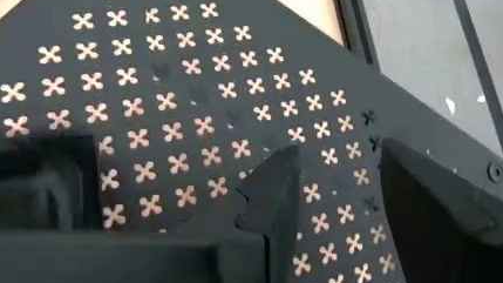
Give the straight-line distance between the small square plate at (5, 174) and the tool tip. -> 96 mm.
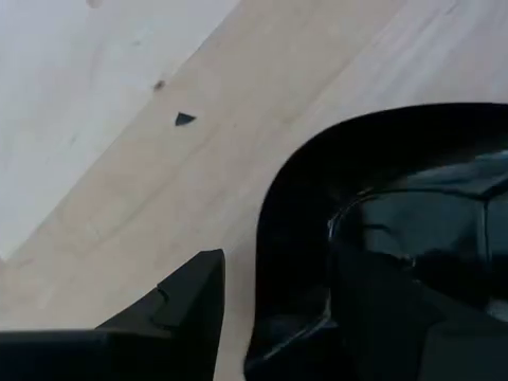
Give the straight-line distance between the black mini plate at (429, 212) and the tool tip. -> 50 mm.
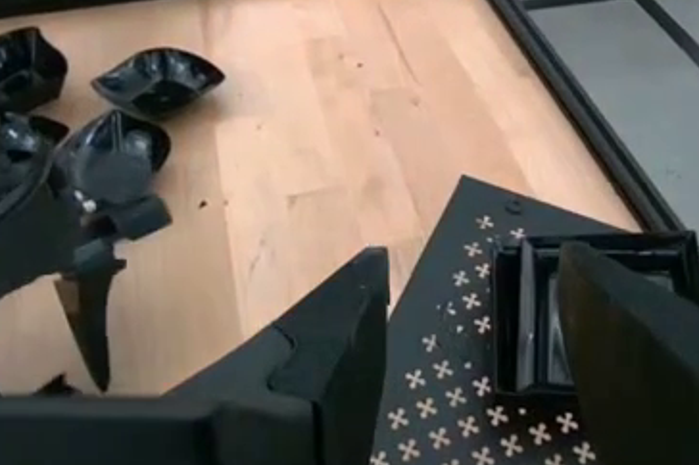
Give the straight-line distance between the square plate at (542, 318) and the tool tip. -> 123 mm.
